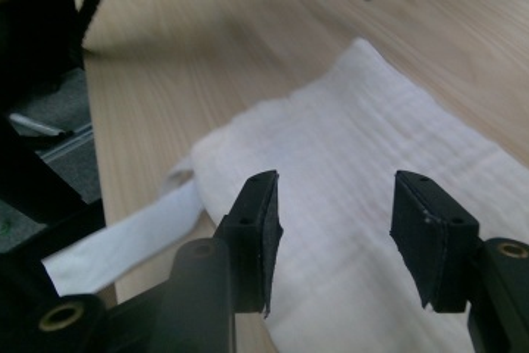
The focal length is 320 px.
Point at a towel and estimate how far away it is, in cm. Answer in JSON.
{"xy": [350, 124], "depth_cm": 19.4}
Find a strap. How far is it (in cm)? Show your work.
Position in the image: (122, 243)
Edge pixels: (54, 284), (201, 203)
Span in the image = sqrt((201 - 54)^2 + (284 - 203)^2) = 168 px
True span: about 9.3 cm
Depth = focal length * true span / span in the image = 320 * 9.3 / 168 = 17.7 cm
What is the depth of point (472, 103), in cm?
18.5
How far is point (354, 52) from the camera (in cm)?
22.4
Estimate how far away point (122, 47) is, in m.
0.283
